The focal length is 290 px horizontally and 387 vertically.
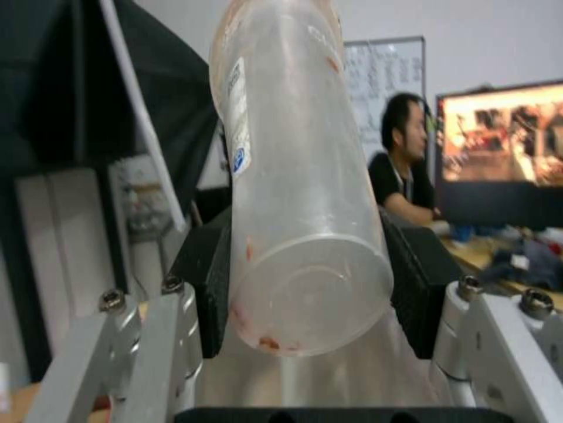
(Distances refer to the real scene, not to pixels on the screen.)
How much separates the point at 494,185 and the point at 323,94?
1.078 metres

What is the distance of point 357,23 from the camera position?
232.6 cm

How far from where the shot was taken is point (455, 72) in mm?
2397

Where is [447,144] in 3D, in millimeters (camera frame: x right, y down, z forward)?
(596, -182, 998)

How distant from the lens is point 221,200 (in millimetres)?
2579

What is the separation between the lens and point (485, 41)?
93.26 inches

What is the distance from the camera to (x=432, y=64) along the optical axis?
2381 millimetres

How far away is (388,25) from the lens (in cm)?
233.2

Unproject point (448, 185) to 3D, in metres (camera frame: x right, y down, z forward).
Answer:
(0.606, -0.072, 1.012)

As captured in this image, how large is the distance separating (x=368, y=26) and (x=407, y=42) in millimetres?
343

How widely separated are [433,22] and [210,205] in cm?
225.3

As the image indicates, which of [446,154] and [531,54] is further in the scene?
[531,54]

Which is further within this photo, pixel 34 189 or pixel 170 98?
pixel 170 98

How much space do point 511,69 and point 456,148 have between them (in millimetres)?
2126

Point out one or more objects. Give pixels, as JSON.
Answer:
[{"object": "clear plastic tub", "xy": [299, 194]}]

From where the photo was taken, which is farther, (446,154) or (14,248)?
(446,154)

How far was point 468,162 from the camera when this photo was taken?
97.2 cm

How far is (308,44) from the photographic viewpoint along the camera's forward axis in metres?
0.136
